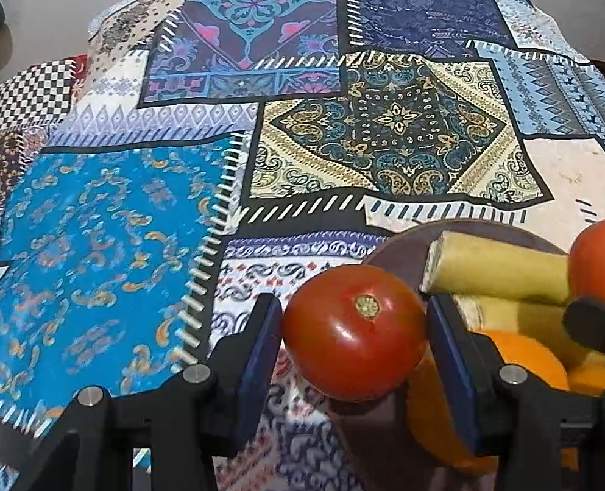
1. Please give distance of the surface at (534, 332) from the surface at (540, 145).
8.2 inches
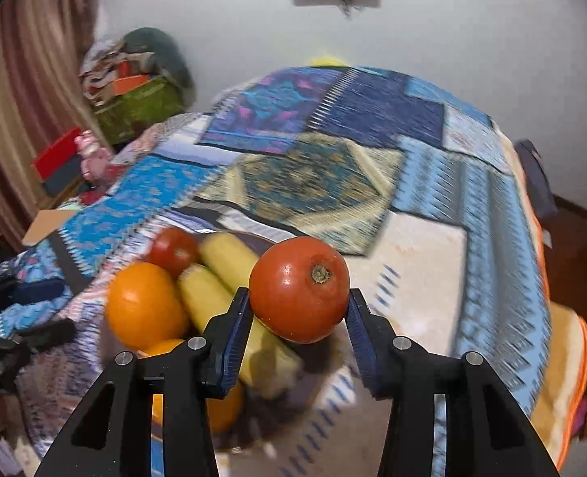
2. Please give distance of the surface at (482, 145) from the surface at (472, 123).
2.8 inches
